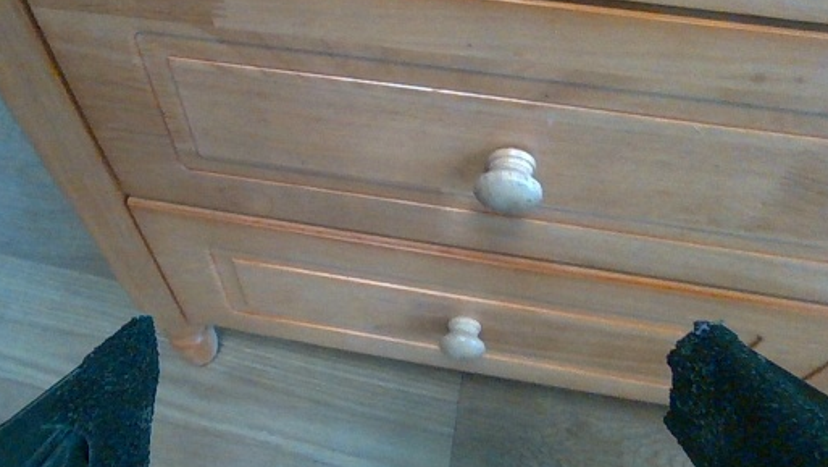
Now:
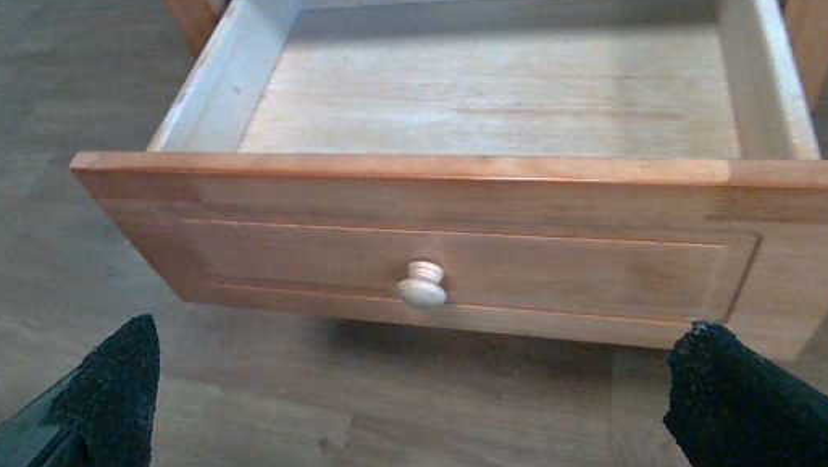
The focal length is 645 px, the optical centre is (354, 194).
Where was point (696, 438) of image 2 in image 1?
on the gripper
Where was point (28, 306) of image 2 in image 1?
out of view
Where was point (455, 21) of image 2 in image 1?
hidden
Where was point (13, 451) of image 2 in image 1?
on the gripper
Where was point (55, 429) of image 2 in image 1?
on the gripper
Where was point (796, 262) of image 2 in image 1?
out of view
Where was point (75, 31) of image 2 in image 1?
out of view
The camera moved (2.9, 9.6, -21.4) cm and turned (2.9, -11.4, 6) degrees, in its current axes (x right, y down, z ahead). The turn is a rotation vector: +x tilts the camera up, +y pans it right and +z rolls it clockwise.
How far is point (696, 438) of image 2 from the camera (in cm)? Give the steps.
In image 1: it moves with the camera, so can't triangulate
Estimated depth ~ 9.5 cm
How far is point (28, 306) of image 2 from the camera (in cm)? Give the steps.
In image 1: out of view, so can't triangulate
Estimated depth ~ 85.8 cm
